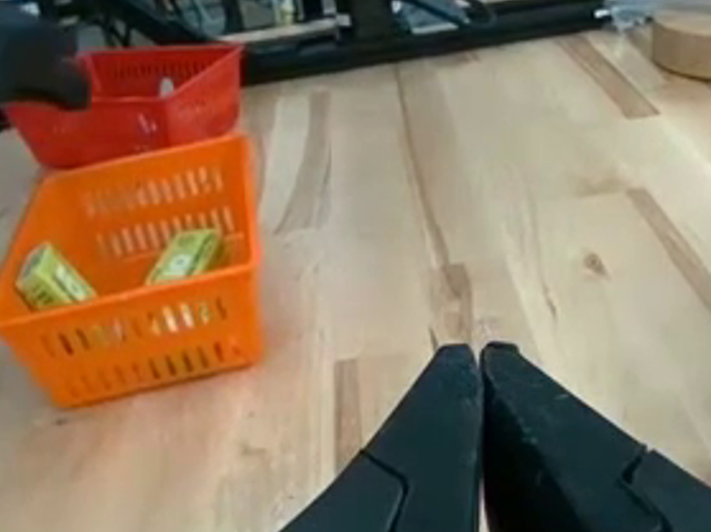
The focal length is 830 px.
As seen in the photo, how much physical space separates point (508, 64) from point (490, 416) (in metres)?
0.61

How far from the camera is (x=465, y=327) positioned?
0.37 m

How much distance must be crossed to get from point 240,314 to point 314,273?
83mm

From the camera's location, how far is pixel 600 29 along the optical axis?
0.70 metres

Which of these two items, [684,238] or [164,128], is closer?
[684,238]

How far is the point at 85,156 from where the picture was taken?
61.0 cm

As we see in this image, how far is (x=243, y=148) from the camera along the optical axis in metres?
0.46

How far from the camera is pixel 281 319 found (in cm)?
40.2

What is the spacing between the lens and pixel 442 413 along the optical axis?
0.08m

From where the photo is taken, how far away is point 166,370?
37.0 cm

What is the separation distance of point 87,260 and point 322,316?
153mm

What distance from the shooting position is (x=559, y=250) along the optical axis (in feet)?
1.35

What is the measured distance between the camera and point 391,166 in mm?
532

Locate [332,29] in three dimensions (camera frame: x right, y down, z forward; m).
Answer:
(-0.020, -0.218, 0.761)

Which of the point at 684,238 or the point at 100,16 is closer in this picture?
the point at 684,238

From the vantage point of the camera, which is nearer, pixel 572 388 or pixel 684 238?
pixel 572 388

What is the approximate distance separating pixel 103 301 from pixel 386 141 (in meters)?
0.28

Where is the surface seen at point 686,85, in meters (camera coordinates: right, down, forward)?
(0.234, -0.128, 0.565)

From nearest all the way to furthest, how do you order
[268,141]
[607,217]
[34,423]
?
[34,423]
[607,217]
[268,141]

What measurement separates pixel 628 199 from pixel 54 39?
30.6cm

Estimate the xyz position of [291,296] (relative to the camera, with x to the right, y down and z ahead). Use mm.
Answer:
(-31, 15, 419)

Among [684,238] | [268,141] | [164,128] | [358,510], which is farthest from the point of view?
[268,141]
